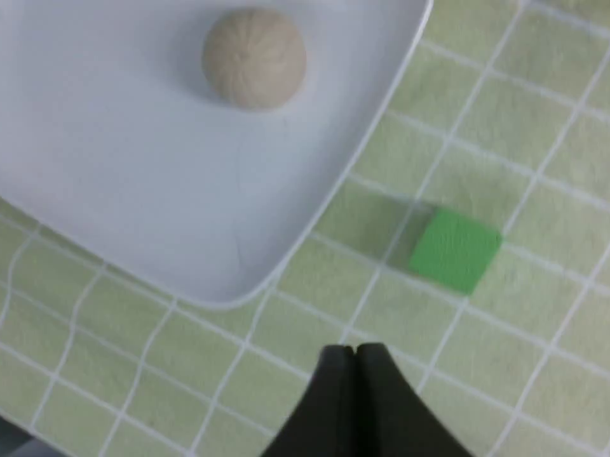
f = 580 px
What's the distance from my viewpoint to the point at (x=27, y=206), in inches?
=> 13.3 in.
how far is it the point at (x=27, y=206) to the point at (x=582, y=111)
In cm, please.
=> They're about 30.6 cm apart.
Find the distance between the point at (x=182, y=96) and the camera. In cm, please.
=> It's roughly 32.5 cm from the lens.
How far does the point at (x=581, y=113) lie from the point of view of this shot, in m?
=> It's about 0.288 m away.
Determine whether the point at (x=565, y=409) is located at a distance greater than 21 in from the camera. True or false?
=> False.
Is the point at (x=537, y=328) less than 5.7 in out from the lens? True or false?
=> False.
